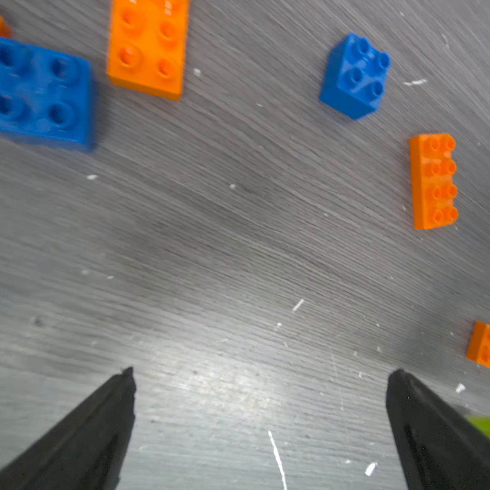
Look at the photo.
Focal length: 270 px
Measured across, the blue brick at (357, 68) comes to 3.6 centimeters.
